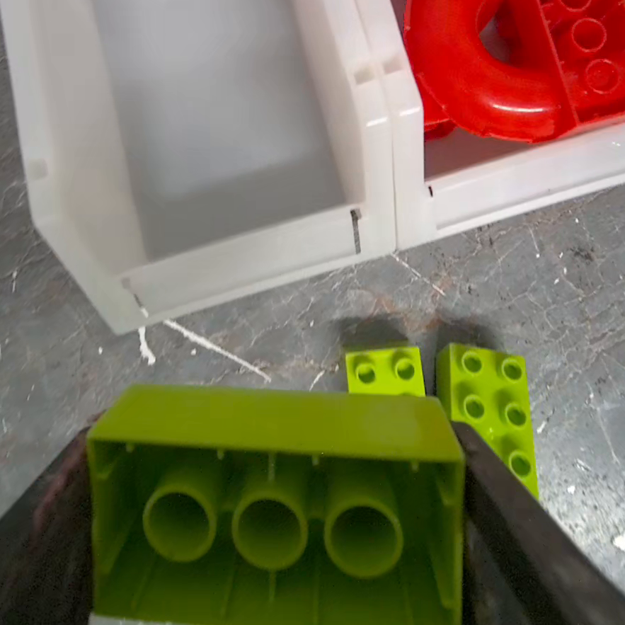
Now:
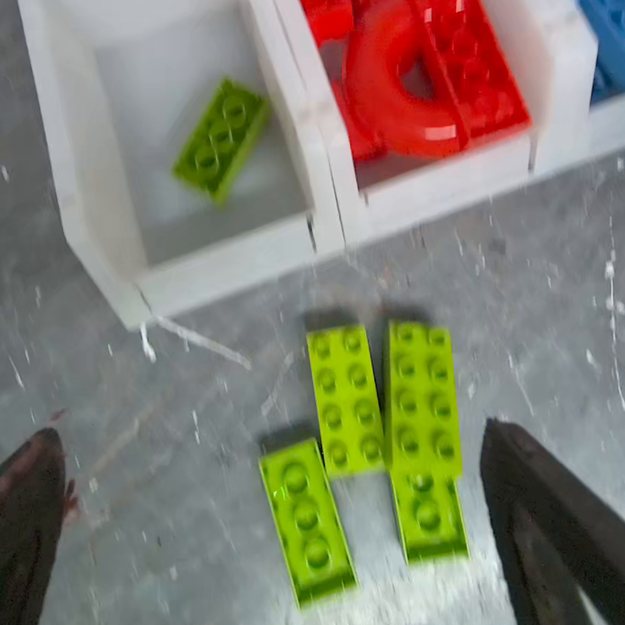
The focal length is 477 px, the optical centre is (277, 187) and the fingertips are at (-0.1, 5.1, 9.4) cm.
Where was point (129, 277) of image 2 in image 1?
[118, 271]
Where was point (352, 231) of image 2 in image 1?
[408, 229]
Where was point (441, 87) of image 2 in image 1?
[534, 50]
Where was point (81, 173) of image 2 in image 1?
[59, 136]
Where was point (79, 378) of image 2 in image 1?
[62, 382]
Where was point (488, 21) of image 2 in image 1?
out of view
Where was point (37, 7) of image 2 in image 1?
out of view
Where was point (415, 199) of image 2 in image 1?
[492, 193]
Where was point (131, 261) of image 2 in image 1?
[121, 251]
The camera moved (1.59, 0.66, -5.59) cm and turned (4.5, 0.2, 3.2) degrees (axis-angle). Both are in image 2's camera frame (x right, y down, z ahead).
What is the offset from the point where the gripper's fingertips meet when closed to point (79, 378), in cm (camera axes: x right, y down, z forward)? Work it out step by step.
Match in image 1: (62, 382)
Lens distortion: small
With the camera's turn undone = (62, 382) rotated by (-4.5, -0.2, -3.2) degrees = (65, 440)
Shift in y = 440 - 378 = 62 px
Pixels from centre = 440 - 187 = 253 px
Depth = (focal length * move down - pixels from centre * move ahead) / shift = (477 * 0.66 - 253 * (-5.59)) / 62 = (314.82 - (-1414.27)) / 62 = 1729.09 / 62 = 27.9 cm
Right of the camera ≈ -11.6 cm
Down from the camera ≈ 10.5 cm
Offset = (right, down, depth) - fingertips = (-11.6, 10.5, 27.9) - (-0.1, 5.1, 9.4) = (-11.5, 5.4, 18.5) cm
Between the fingers? no
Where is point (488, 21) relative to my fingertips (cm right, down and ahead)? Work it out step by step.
Match in image 1: out of view, so can't triangulate
Estimated depth ≈ 24.6 cm
Right of the camera ≈ 10.9 cm
Down from the camera ≈ -8.0 cm
Offset = (right, down, depth) - fingertips = (10.9, -8.0, 24.6) - (-0.1, 5.1, 9.4) = (11.0, -13.1, 15.2) cm
Between the fingers? no
